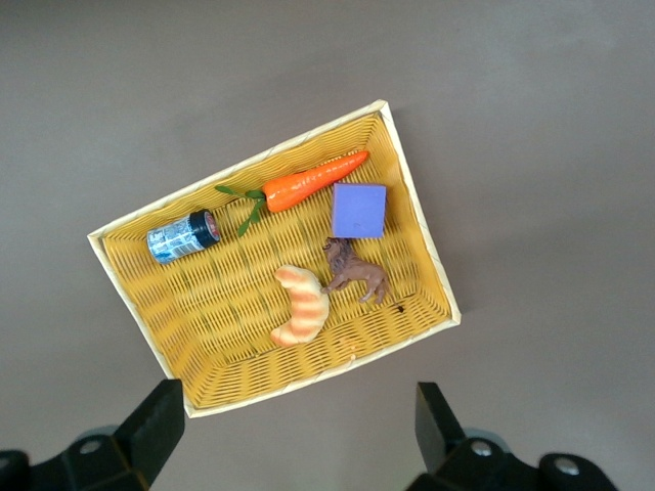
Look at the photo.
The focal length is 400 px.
Q: Tell me whether the yellow woven tray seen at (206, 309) sits left of the fingers.
A) No
B) Yes
A: B) Yes
Q: How far are you from the croissant? Measure from the fingertips.
A) 14.2 in
B) 25.8 in
A: A) 14.2 in
Q: What is the forward (approach-axis) distance from the jaw tips to the yellow woven tray?
A) 8.9 in
B) 26.8 in
C) 15.4 in
D) 5.1 in
A: C) 15.4 in
